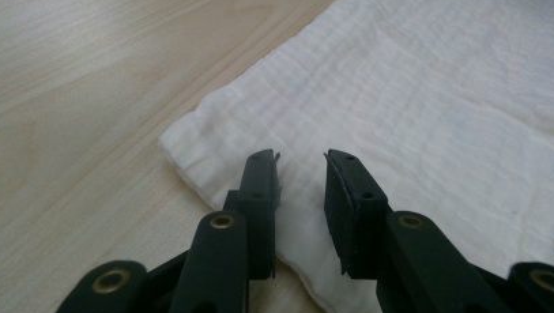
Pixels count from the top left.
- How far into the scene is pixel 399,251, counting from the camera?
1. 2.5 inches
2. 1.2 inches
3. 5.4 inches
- 1. 2.5 inches
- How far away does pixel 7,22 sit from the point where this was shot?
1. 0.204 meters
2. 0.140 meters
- 2. 0.140 meters
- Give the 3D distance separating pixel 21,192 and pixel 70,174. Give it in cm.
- 1.6 centimeters
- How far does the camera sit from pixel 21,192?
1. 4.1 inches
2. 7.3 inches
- 1. 4.1 inches
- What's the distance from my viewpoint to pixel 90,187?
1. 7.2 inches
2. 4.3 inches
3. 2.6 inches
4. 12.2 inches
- 2. 4.3 inches
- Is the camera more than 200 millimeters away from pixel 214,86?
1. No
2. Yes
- 1. No
